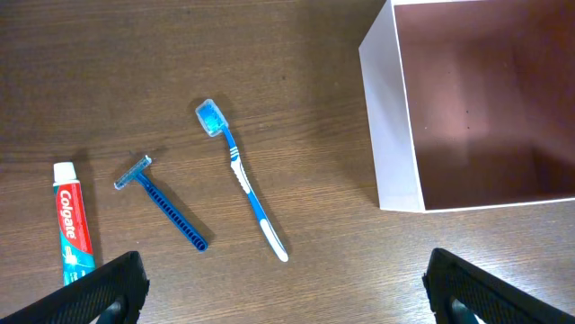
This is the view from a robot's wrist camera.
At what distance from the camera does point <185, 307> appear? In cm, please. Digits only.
29.6
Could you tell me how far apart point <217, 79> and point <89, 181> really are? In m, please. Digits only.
0.176
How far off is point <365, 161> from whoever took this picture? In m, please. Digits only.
0.328
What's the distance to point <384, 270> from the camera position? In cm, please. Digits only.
31.2
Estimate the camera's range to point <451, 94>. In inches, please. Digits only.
13.5
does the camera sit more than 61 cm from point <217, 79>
Nope.
